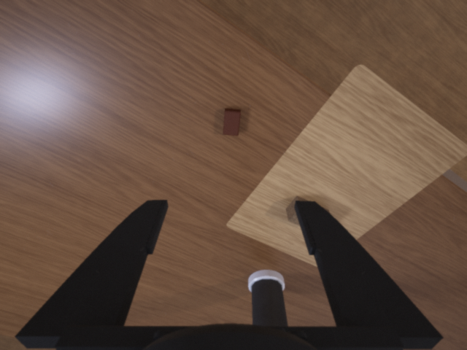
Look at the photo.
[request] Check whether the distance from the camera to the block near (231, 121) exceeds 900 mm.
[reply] No
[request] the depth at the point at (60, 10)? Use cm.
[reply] Roughly 31.7 cm
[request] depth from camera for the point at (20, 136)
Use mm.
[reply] Roughly 421 mm
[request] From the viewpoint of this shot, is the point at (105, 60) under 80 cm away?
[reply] Yes
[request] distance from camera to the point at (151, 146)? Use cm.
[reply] Roughly 42.4 cm
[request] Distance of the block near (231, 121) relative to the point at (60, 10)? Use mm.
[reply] Roughly 264 mm
